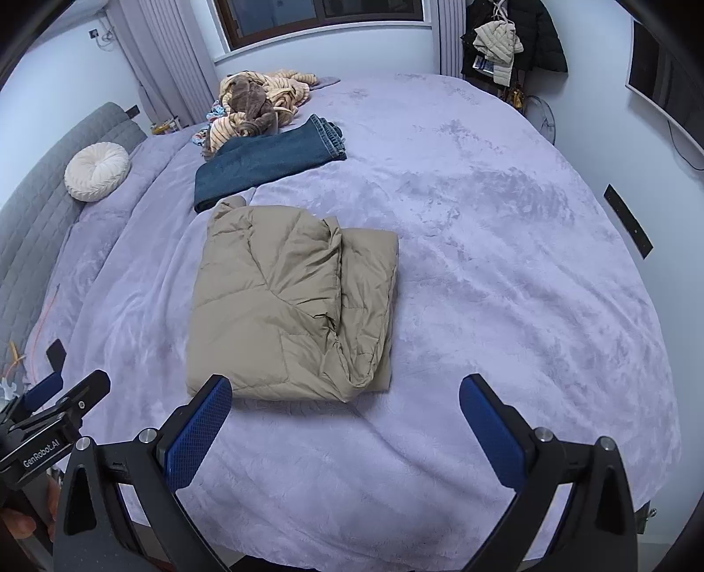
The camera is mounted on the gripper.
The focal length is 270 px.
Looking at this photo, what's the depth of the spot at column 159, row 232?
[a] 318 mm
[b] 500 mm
b

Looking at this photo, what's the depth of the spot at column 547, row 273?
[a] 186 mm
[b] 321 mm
b

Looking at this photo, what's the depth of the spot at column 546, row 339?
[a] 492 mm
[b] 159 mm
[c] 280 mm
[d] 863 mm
c

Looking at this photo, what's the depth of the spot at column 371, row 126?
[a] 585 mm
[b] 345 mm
a

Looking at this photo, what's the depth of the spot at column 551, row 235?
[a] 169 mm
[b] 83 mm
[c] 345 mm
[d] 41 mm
c

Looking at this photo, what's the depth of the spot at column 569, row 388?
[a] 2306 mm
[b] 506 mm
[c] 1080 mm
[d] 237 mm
d

